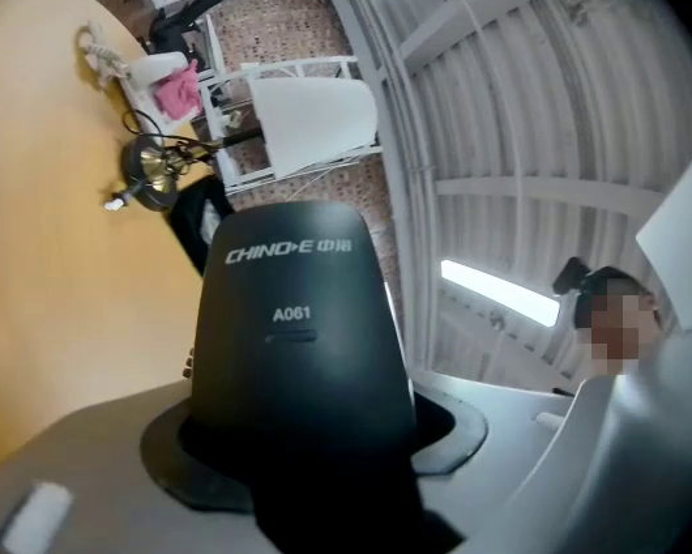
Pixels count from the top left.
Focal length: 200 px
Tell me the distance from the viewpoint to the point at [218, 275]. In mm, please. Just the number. 89
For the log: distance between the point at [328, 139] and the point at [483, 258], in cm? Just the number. 246.0
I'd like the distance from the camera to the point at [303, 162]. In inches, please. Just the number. 10.8
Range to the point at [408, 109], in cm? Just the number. 183.7
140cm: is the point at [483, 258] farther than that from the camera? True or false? True.
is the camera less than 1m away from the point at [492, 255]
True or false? False.
